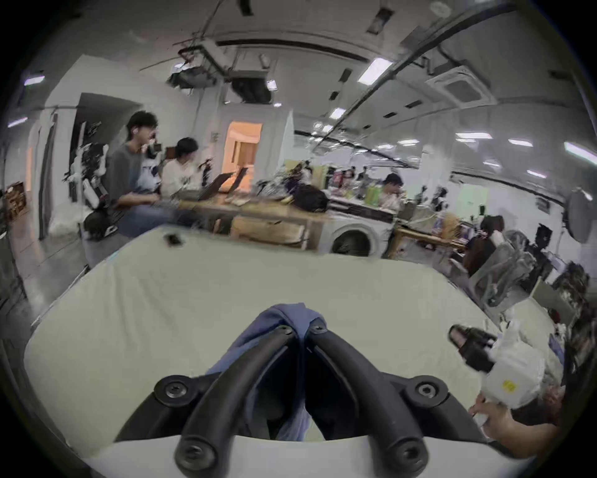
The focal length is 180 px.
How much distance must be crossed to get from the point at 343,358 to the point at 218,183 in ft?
3.767

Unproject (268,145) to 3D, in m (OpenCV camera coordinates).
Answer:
(-1.006, -3.150, 5.368)

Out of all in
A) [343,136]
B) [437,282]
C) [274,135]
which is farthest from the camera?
[343,136]

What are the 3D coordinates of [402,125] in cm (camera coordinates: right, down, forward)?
(462.3, -508.4, 597.2)

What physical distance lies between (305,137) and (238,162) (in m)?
3.214

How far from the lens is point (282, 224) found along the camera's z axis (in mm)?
1696

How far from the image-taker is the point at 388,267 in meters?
1.011

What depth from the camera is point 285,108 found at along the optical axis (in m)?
4.937

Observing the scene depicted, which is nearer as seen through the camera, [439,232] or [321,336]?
[321,336]

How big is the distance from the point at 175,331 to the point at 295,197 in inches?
42.41

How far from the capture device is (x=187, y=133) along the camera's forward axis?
4190 mm

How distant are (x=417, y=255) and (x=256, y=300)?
3.592 m

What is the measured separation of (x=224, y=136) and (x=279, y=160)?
2138mm

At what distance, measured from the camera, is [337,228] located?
4.319 ft

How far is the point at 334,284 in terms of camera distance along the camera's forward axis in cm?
74.4

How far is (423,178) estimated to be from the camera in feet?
17.371

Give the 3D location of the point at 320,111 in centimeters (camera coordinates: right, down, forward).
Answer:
(88.3, -531.3, 606.5)

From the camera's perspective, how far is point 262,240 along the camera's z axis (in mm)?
1360

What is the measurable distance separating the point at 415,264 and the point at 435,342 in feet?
2.661

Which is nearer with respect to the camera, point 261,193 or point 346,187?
point 261,193

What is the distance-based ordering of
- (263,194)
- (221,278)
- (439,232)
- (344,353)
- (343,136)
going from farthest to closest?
(343,136), (439,232), (263,194), (221,278), (344,353)

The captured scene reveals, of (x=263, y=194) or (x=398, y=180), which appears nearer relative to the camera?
(x=263, y=194)

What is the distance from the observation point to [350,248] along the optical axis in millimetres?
1425
